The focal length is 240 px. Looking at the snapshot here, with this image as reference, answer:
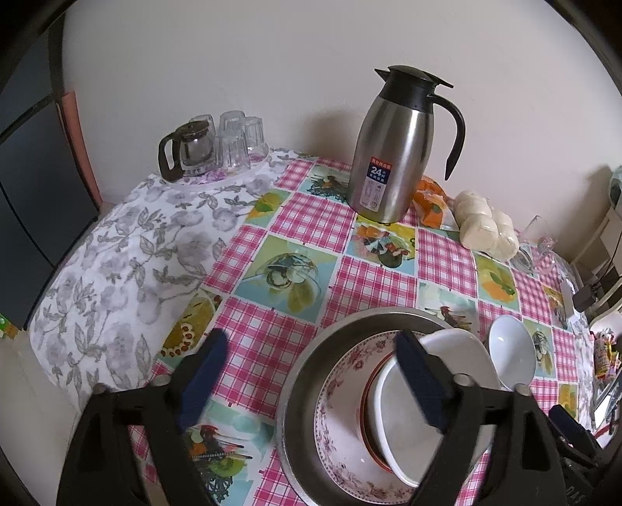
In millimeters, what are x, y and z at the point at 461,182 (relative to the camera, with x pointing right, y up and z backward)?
(380, 213, -484)

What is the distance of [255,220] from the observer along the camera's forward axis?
15.24 inches

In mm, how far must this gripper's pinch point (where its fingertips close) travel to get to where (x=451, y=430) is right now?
94

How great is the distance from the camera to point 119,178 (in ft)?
2.735

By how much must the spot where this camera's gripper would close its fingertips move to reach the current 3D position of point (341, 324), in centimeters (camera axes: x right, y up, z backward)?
(3.0, -2.0, -9.2)

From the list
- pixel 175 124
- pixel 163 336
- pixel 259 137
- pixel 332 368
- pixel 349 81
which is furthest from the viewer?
pixel 175 124

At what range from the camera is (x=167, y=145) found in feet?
1.333

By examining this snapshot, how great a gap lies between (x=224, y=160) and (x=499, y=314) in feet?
1.970

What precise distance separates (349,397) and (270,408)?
0.286ft

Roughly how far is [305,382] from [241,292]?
162 mm

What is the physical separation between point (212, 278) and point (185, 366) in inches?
10.14

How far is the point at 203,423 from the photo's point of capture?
20.0cm

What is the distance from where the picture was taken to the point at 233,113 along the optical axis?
49.3 centimetres

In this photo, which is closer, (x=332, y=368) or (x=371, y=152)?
(x=332, y=368)

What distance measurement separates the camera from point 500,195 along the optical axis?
0.459 metres

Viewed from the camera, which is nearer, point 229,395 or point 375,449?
point 375,449

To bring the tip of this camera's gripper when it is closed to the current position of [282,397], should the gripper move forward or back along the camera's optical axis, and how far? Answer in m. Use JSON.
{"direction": "forward", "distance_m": 0.046}

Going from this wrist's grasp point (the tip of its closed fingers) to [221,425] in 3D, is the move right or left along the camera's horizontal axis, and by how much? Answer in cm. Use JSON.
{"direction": "left", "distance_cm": 9.5}

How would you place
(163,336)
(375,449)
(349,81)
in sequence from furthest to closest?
(349,81) > (163,336) > (375,449)

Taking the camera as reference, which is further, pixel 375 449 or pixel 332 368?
pixel 332 368

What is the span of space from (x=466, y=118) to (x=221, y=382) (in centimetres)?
66.0

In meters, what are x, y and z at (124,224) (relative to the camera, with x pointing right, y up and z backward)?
(-0.372, 0.087, -0.368)

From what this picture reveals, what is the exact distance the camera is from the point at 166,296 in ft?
0.957

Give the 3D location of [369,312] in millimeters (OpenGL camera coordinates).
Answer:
(61, -45, -234)

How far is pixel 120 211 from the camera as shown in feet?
1.279

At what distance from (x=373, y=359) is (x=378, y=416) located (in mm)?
112

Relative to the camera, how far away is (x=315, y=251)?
0.361m
